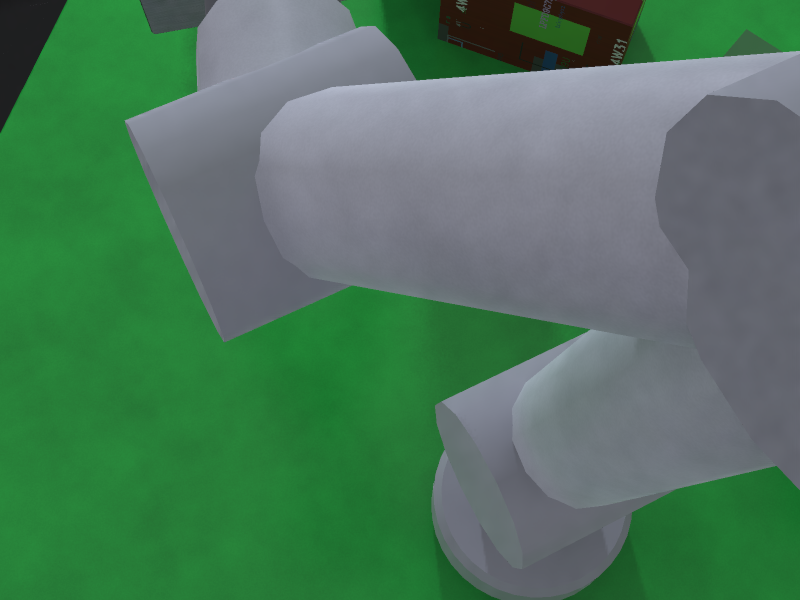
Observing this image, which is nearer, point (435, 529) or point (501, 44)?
point (435, 529)

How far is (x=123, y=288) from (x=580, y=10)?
0.322 metres

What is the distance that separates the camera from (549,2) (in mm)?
671

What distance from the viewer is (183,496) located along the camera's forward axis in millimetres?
623

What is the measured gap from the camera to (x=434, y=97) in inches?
11.34

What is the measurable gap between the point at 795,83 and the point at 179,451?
1.693ft

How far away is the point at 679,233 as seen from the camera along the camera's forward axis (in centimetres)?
20.8

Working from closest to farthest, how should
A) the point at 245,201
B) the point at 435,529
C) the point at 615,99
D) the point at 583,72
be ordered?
the point at 615,99
the point at 583,72
the point at 245,201
the point at 435,529

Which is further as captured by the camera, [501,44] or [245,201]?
[501,44]

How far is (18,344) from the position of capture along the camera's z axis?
2.154 feet

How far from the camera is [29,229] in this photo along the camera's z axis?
0.686m

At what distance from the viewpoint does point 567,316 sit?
0.259 meters

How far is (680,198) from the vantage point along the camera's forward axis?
20.2cm

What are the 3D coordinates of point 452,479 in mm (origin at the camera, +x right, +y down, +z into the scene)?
(28, 96, 594)

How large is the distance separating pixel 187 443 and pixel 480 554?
0.180 meters

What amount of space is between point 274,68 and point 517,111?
132mm

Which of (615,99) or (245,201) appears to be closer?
(615,99)

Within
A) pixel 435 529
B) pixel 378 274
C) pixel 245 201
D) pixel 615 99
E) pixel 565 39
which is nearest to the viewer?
pixel 615 99

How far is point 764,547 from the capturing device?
0.619 metres

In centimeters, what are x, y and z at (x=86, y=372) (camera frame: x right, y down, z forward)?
(-18.4, 4.2, 65.1)

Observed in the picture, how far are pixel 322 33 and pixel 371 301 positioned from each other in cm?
29.7

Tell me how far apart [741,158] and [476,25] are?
563 mm

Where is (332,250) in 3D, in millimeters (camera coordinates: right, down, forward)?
(-19, -14, 320)
